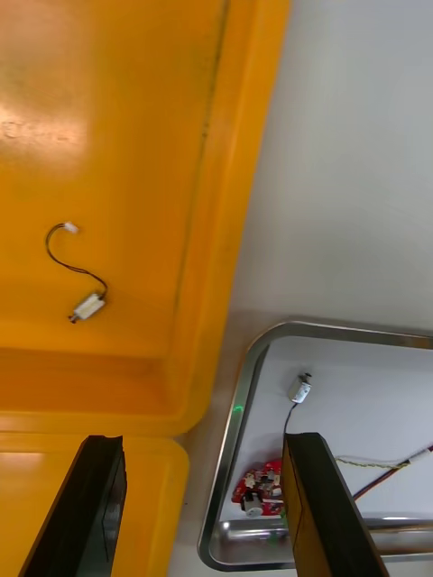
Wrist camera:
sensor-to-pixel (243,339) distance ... 0.296 m
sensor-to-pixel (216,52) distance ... 0.228 m
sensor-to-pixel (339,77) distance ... 0.249 m
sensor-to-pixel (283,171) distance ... 0.262 m
